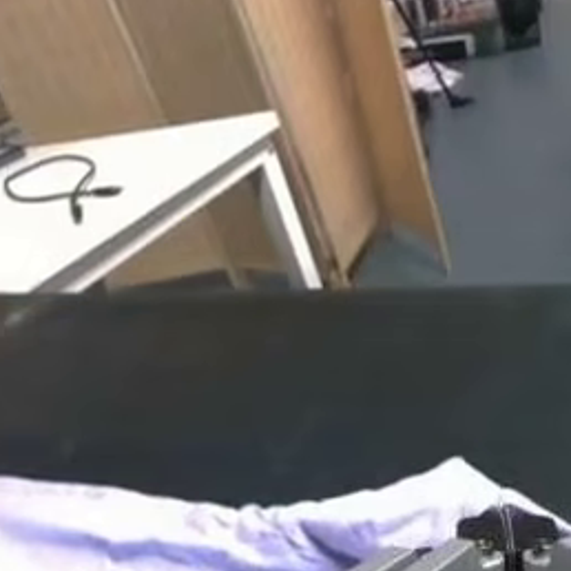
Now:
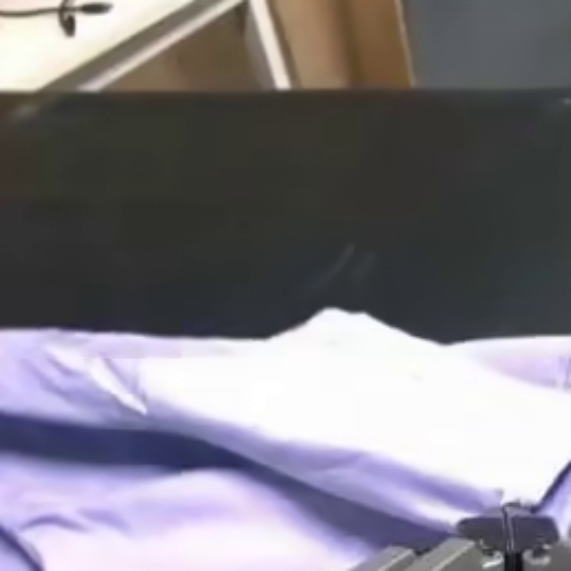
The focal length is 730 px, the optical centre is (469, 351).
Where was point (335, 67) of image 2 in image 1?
[361, 206]
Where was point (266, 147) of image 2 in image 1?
[249, 367]
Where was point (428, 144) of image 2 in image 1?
[425, 364]
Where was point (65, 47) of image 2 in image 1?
[69, 238]
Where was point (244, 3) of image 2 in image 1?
[257, 169]
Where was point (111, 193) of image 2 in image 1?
[78, 430]
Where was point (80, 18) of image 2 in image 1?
[89, 204]
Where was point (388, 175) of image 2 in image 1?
[378, 409]
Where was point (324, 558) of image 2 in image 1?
out of view
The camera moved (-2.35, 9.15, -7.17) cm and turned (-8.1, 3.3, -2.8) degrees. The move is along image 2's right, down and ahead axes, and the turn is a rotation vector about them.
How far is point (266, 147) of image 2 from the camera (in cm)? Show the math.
Same point in image 1: (249, 367)
Lens distortion: small
Without the rotation = (249, 367) rotated by (8.1, -3.3, 2.8) degrees = (202, 251)
Parallax in y = 251 - 147 = 104 px
Pixels from centre = 251 - 351 = -100 px
Depth = (focal length * move down - pixels from centre * move ahead) / parallax = (730 * 9.15 - (-100) * (-7.17)) / 104 = (6679.5 - 717) / 104 = 5962.5 / 104 = 57.3 cm
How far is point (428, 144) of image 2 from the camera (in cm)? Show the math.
Same point in image 1: (425, 364)
Lens distortion: small
Without the rotation = (425, 364) rotated by (8.1, -3.3, 2.8) degrees = (384, 257)
Parallax in y = 257 - 144 = 113 px
Pixels from centre = 257 - 351 = -94 px
Depth = (focal length * move down - pixels from centre * move ahead) / parallax = (730 * 9.15 - (-94) * (-7.17)) / 113 = (6679.5 - 673.98) / 113 = 6005.52 / 113 = 53.1 cm
